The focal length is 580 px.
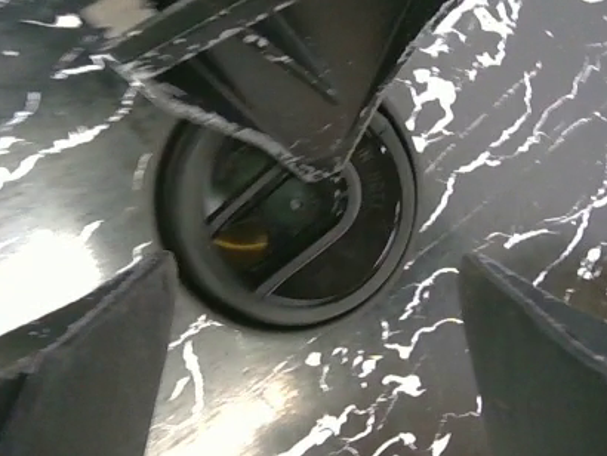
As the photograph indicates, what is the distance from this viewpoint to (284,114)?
142mm

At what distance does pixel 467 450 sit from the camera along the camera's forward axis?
324mm

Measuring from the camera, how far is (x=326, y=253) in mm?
175

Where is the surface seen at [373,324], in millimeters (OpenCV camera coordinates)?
(36, 49, 296)

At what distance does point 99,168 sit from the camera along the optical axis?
25.0 cm

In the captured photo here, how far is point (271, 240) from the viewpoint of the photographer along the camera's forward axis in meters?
0.17

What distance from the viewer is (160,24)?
9.5cm

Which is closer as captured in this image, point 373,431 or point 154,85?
point 154,85

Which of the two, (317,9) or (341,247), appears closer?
(317,9)

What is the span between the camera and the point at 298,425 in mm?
293

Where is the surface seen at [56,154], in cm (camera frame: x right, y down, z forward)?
(-10.3, -3.1, 24.4)

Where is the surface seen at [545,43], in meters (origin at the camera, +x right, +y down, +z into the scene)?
(0.130, -0.099, 0.300)

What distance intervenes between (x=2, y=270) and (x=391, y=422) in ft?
0.66

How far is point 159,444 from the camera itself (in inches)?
10.84

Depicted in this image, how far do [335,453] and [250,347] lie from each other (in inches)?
2.92

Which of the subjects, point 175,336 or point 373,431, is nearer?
point 175,336

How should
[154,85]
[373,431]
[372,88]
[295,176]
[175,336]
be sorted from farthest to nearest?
1. [373,431]
2. [175,336]
3. [295,176]
4. [372,88]
5. [154,85]

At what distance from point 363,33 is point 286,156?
4.6cm

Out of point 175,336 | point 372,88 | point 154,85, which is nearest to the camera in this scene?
point 154,85

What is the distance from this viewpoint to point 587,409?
0.262 ft

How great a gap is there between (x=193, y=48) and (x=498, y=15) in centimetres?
23.8

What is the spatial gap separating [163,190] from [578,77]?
0.822 ft
